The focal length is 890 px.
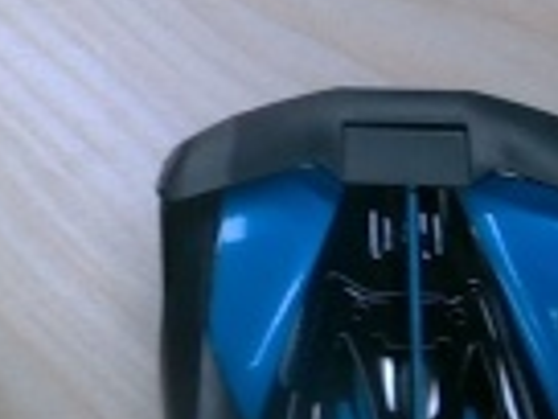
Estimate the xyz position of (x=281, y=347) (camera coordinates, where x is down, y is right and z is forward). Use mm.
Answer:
(15, 0, 103)

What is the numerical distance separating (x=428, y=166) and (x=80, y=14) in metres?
0.092

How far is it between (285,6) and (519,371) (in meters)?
0.093

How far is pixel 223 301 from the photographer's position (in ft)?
0.341

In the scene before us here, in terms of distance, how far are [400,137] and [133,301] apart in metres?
0.064

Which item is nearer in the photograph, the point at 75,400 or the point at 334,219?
the point at 334,219

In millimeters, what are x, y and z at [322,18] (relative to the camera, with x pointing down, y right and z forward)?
(-37, 8, 170)

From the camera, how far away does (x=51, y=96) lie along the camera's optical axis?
0.539ft

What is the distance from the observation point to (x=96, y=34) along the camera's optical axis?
16.9 centimetres

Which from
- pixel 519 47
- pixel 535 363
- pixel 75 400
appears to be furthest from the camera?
pixel 519 47

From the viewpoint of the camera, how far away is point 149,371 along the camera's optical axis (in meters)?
0.147

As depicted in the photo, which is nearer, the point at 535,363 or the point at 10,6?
the point at 535,363

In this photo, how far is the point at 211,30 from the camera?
0.555 feet

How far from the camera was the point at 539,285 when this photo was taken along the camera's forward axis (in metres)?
0.104

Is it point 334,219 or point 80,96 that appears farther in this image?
point 80,96

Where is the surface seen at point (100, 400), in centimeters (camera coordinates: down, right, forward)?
(3.1, -2.9, 14.5)

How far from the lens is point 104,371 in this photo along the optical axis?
147mm

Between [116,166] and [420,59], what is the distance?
2.34 inches

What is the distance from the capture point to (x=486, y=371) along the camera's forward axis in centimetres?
10.2

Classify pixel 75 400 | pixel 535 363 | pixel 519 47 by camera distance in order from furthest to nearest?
pixel 519 47
pixel 75 400
pixel 535 363

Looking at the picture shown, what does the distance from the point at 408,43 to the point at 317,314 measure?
0.080 metres

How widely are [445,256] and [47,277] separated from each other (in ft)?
0.251

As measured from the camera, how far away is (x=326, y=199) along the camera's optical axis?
10.5 centimetres
